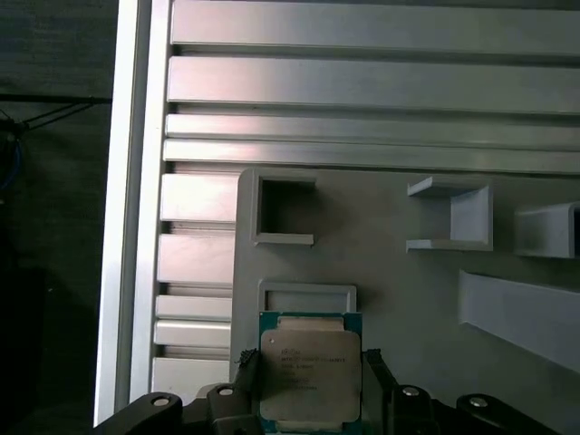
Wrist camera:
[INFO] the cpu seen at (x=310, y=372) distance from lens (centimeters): 15.0
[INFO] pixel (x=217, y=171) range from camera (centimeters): 23.9
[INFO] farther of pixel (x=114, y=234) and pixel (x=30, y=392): pixel (x=30, y=392)
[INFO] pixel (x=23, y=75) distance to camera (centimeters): 113.3
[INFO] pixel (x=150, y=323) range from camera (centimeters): 23.2
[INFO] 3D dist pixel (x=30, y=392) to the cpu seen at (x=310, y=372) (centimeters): 125.3
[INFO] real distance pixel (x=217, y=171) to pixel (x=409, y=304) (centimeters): 14.9
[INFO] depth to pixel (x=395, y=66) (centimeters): 23.8
